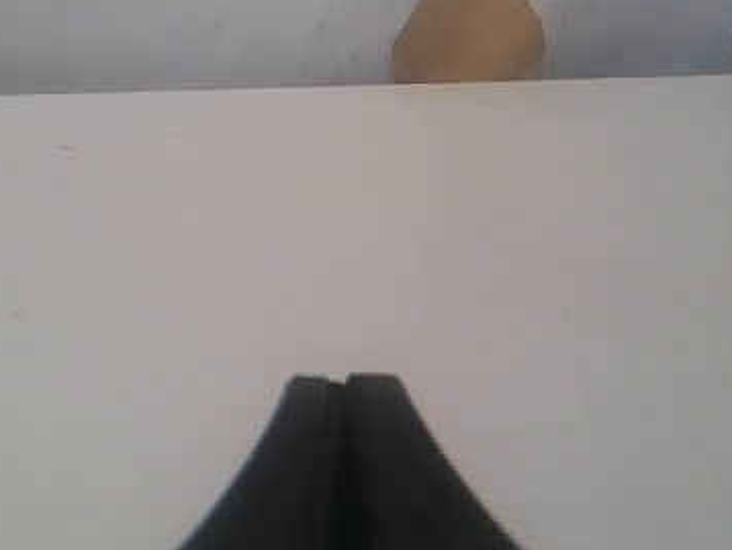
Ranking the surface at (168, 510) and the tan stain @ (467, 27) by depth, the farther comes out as the tan stain @ (467, 27).
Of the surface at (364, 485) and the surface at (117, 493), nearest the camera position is the surface at (364, 485).
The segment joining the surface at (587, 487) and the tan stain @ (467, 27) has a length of 47.6 centimeters.
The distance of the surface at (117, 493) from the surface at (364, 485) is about 31.9 centimeters.
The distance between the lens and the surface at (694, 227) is 53.8 centimeters.
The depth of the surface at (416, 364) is 44.7 centimeters.
